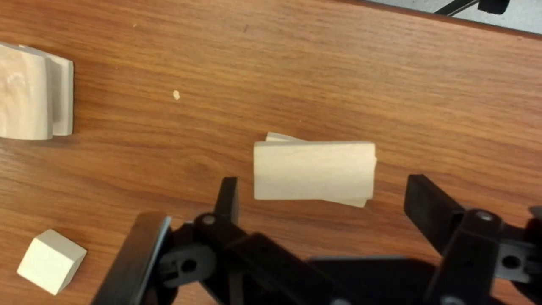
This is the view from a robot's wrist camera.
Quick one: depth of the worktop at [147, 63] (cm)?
20.0 cm.
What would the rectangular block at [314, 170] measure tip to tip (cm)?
6.7 cm.
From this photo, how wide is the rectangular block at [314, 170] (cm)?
3.2 cm.
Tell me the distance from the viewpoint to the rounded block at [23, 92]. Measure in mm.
178 mm.
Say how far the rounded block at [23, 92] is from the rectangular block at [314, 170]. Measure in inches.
6.8 in.
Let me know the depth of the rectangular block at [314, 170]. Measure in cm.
17.6 cm.
